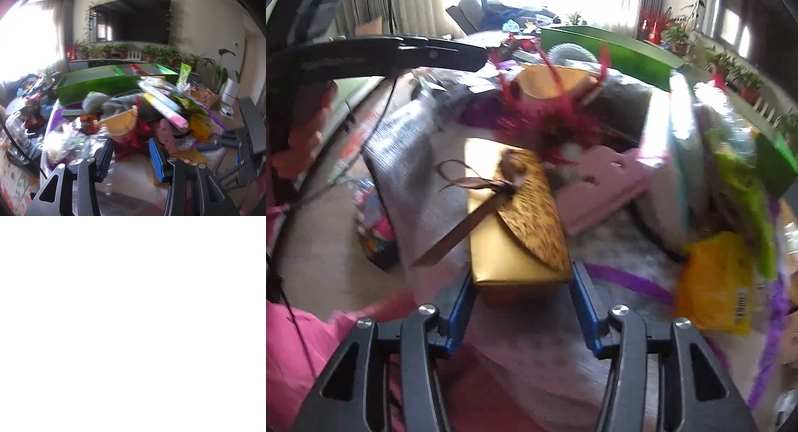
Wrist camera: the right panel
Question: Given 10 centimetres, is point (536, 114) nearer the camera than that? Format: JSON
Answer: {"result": false}

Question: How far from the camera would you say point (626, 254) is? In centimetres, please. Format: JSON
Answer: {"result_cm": 15.2}

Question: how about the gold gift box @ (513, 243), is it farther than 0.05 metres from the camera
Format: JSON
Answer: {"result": true}

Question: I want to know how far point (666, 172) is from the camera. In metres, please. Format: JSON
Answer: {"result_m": 0.114}

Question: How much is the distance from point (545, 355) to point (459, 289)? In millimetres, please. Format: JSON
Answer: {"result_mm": 73}

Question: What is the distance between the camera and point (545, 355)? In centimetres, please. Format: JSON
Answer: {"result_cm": 11.7}

